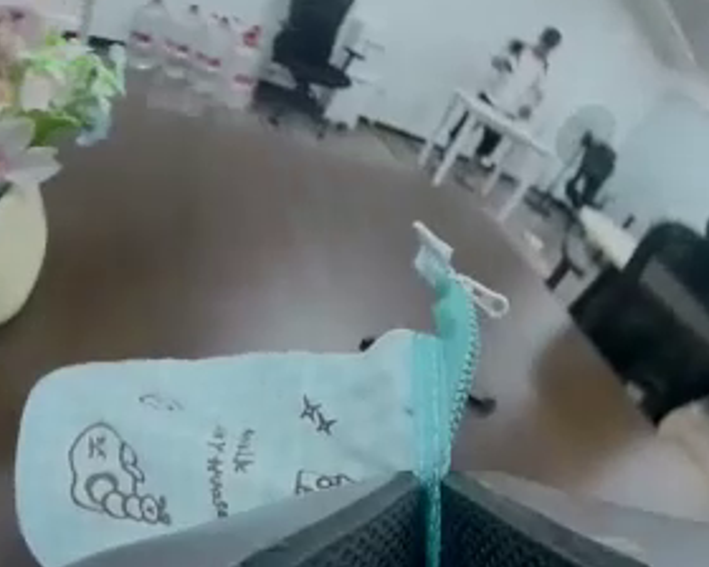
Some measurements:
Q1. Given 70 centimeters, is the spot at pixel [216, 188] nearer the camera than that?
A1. Yes

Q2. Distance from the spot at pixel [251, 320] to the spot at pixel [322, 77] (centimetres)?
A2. 267.3

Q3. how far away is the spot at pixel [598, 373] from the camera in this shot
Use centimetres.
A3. 50.7

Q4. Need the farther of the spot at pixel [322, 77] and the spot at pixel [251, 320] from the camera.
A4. spot at pixel [322, 77]

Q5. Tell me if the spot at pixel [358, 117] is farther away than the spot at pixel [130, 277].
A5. Yes

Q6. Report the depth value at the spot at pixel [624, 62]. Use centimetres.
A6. 360.3

